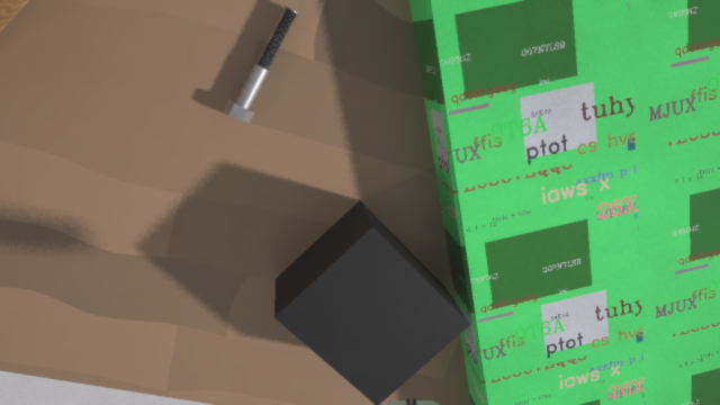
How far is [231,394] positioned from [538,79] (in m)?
0.125

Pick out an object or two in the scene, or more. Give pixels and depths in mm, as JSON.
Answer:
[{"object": "block", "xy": [367, 305], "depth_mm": 140}, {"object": "bolt", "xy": [260, 71], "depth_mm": 139}, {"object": "book", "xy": [579, 195], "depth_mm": 147}]

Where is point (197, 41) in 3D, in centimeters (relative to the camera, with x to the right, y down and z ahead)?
(-4.1, -4.0, 14.0)

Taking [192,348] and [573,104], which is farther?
[192,348]

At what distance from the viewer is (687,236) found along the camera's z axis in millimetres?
155

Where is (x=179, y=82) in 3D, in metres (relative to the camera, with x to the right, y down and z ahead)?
(-0.046, -0.030, 0.142)

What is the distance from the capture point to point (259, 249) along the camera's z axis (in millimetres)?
157

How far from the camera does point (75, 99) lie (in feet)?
0.459

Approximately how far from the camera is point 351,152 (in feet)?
0.502

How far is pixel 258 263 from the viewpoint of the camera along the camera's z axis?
158 mm

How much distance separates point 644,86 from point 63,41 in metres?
0.144

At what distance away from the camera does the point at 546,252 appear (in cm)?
15.0

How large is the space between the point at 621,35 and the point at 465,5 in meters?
0.040

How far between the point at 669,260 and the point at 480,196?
60 mm

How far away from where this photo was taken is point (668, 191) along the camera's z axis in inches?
5.92

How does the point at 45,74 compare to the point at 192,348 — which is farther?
the point at 192,348

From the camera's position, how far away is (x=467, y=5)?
129 millimetres

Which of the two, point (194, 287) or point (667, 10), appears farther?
point (194, 287)
